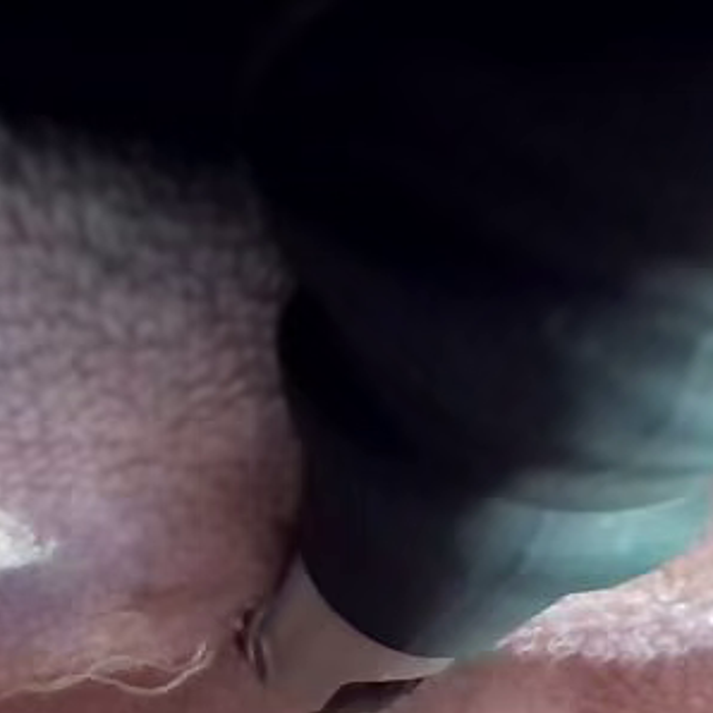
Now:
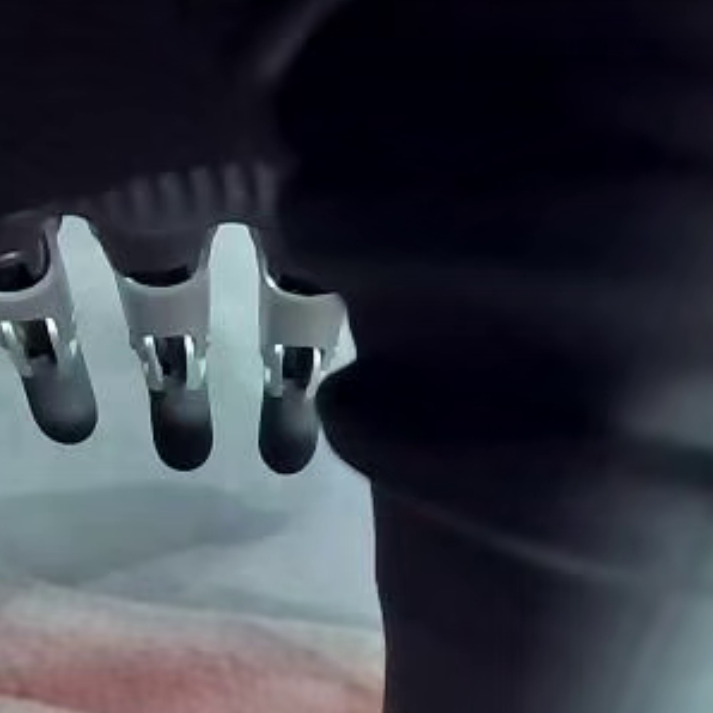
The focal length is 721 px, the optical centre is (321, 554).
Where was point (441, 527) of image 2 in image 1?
on the gripper
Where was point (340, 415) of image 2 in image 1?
on the gripper
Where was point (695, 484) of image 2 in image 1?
moved
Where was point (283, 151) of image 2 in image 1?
on the gripper
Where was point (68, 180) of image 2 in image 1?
on the gripper
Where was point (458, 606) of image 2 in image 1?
on the gripper
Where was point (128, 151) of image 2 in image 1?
on the gripper
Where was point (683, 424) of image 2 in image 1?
moved
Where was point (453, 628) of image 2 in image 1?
on the gripper
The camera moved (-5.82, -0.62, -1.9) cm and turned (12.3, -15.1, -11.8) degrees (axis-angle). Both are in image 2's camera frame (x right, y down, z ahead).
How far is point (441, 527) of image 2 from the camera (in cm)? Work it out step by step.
In image 1: it moves with the camera, so can't triangulate
Depth by eye ≈ 6.1 cm
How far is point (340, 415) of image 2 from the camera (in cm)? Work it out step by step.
In image 1: it moves with the camera, so can't triangulate
Depth by eye ≈ 6.5 cm
